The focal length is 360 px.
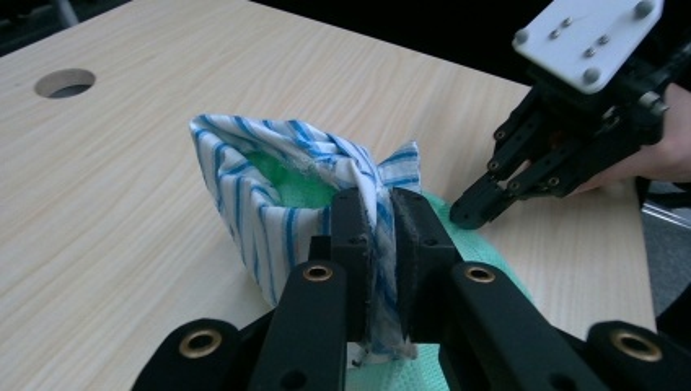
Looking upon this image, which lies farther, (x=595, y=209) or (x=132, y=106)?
(x=132, y=106)

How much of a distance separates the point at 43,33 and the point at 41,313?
198.8 centimetres

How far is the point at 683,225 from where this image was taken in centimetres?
118.5

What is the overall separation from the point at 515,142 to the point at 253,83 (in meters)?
0.252

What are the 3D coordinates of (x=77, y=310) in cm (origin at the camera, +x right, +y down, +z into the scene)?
(-15.5, 6.6, 20.3)

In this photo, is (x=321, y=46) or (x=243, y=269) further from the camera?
(x=321, y=46)

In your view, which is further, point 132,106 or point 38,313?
point 132,106

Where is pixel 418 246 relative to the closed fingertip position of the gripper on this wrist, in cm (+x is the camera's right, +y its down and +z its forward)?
(0.5, 0.3, -4.0)

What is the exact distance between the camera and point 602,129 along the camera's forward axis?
202 millimetres

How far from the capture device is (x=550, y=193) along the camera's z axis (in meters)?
0.221

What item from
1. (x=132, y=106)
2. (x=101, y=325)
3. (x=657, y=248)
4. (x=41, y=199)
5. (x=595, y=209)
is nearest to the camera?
(x=101, y=325)

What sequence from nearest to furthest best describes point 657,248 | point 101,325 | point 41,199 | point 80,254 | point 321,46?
point 101,325
point 80,254
point 41,199
point 321,46
point 657,248

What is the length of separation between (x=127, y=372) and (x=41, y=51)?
358 mm

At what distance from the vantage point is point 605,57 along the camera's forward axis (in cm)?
16.6

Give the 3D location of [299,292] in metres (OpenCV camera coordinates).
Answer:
(-0.008, 0.017, 0.064)

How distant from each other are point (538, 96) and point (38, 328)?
1.089 ft

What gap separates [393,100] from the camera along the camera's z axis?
1.190 ft

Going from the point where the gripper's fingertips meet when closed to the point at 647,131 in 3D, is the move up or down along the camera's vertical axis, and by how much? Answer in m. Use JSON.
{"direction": "up", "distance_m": 0.042}

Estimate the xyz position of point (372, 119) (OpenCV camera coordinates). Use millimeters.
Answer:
(26, -73, 339)

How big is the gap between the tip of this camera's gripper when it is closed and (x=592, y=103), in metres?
0.161

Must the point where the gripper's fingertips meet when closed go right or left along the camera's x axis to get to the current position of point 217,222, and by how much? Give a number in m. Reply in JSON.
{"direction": "left", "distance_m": 0.100}

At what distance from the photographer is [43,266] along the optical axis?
0.217 meters

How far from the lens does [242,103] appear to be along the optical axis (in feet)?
1.102

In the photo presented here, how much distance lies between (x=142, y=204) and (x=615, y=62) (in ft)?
0.966

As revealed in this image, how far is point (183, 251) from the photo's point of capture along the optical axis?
0.232 meters

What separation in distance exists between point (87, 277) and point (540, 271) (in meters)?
0.298

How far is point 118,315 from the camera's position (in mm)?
203
